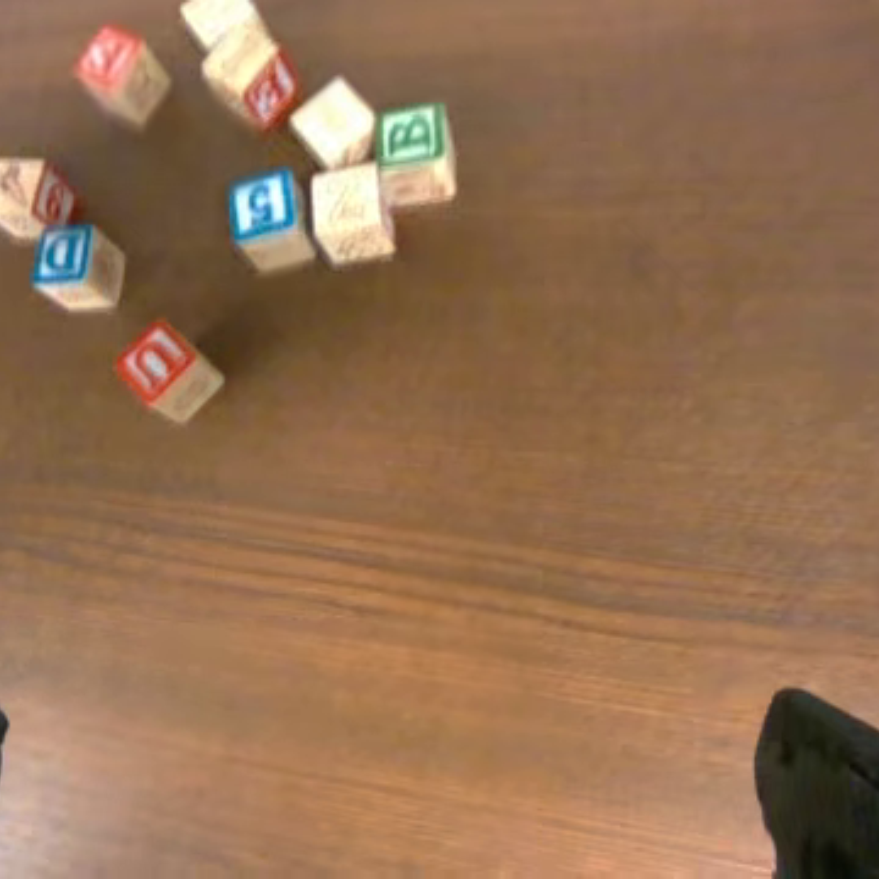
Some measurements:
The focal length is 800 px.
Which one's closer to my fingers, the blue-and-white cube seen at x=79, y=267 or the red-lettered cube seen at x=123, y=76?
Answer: blue-and-white cube
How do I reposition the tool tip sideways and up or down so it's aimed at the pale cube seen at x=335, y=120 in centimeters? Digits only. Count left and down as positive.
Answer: [+2.0, -5.3]
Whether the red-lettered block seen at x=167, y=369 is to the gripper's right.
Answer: no
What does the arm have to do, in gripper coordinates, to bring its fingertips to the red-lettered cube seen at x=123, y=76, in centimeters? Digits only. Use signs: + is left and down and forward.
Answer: [+13.1, -7.1, +37.1]
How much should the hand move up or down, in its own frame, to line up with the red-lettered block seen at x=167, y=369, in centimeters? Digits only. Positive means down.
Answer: +4.6
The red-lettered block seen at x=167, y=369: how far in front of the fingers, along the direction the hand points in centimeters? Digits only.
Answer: 25.6
